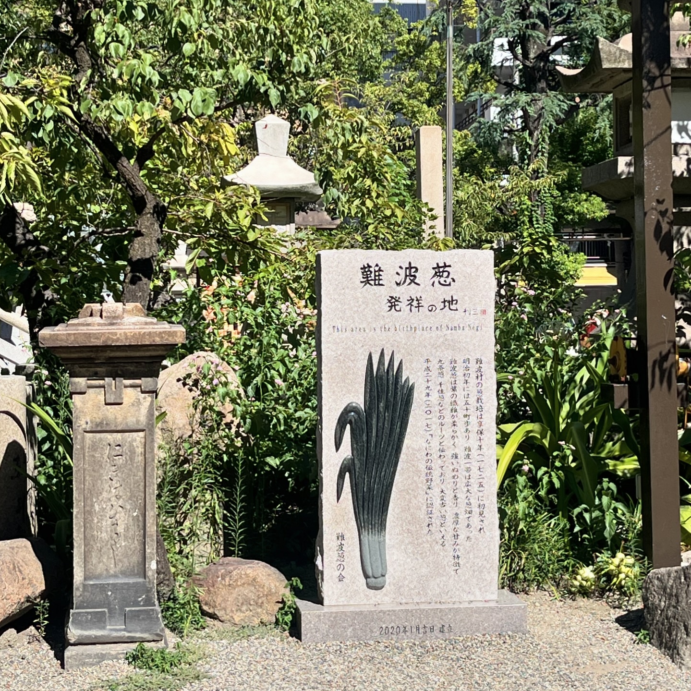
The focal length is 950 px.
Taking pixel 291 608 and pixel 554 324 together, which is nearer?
pixel 291 608

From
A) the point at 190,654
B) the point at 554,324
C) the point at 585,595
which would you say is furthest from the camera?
the point at 554,324

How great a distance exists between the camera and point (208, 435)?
5.39 meters

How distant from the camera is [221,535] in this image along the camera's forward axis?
524cm

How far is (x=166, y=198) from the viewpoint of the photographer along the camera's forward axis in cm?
599

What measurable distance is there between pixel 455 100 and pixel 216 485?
22.4 meters

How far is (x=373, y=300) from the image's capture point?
14.9 ft

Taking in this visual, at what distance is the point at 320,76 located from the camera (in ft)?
39.5

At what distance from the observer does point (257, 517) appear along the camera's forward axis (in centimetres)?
546

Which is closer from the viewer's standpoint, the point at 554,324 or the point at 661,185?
the point at 661,185

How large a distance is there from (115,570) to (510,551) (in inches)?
81.2

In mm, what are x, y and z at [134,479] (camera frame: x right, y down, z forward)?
(-948, 603, 4269)

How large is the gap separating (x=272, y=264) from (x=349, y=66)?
15612mm

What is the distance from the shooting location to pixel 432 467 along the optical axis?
457cm

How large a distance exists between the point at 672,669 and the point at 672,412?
4.27 feet

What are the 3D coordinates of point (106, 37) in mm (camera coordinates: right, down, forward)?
(-1169, -1508, 4640)

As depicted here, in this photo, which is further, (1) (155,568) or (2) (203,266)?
(2) (203,266)

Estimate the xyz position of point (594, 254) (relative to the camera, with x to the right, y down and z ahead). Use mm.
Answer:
(7186, -2617, 27361)

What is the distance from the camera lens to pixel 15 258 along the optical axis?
552 cm

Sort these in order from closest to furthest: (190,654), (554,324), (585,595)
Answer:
(190,654) < (585,595) < (554,324)

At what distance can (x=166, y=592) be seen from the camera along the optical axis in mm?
4606

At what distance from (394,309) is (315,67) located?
1929mm

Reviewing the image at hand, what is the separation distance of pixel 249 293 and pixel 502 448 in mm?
2172
